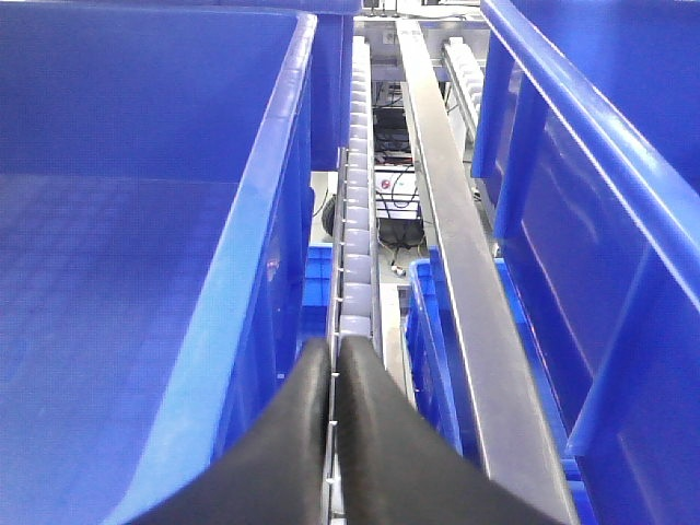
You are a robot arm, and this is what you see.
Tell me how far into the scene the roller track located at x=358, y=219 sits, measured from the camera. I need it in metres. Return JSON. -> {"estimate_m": 0.503}
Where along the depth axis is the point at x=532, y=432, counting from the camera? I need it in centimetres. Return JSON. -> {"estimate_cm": 25.9}
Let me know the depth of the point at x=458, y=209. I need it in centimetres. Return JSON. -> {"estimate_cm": 42.4}
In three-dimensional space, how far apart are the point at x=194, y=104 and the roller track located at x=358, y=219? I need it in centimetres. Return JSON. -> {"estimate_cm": 17.7}
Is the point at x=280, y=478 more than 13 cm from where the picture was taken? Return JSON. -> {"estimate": false}
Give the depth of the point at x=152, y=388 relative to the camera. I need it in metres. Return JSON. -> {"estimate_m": 0.326}
